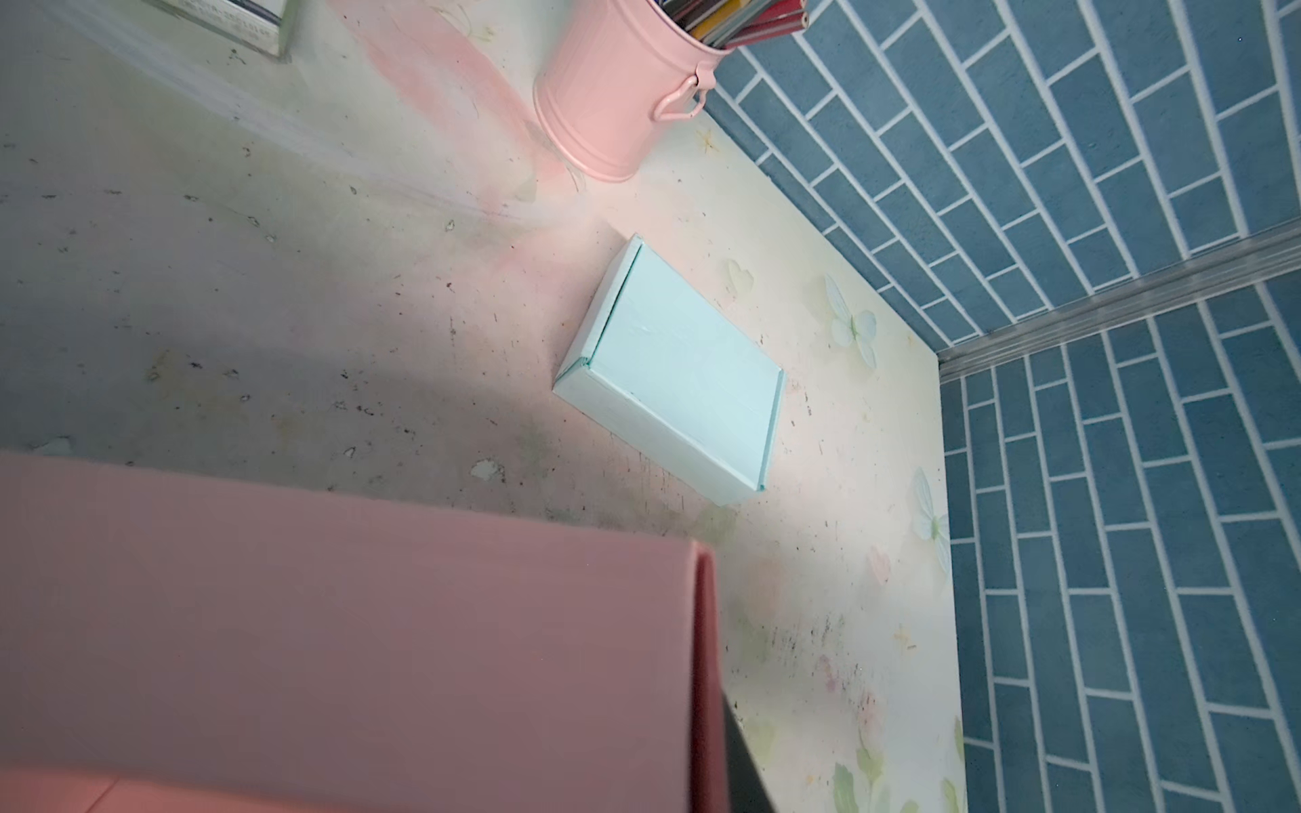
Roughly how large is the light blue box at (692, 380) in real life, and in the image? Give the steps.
Real span ≈ 15.7 cm
Endpoints: (589, 309), (774, 436)
Apparent span = sqrt((774 - 589)^2 + (436 - 309)^2) = 224 px
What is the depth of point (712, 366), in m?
0.318
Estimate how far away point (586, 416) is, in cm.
29.6
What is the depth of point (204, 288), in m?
0.197
